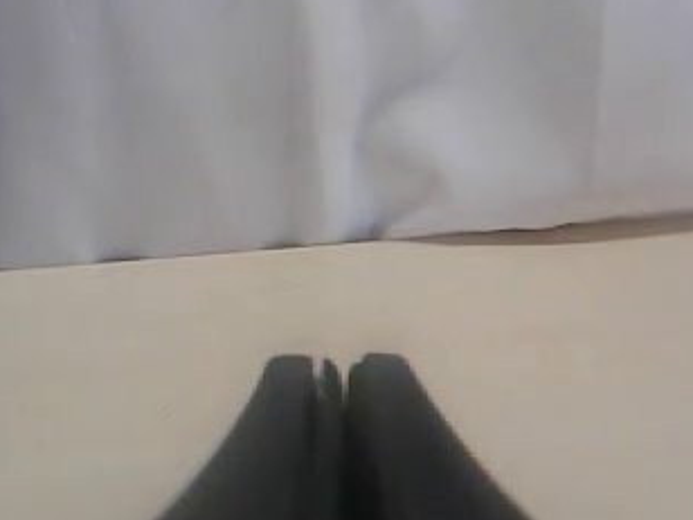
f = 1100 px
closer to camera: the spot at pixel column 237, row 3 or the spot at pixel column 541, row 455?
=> The spot at pixel column 541, row 455.
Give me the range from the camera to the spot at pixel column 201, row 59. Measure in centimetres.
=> Approx. 57.7 centimetres.
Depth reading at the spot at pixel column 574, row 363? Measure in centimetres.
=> Approx. 51.6 centimetres.
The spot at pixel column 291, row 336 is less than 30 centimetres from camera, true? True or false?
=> False.
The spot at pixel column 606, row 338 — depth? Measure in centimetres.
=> Approx. 53.5 centimetres.
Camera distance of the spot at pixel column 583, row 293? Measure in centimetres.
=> Approx. 57.9 centimetres.
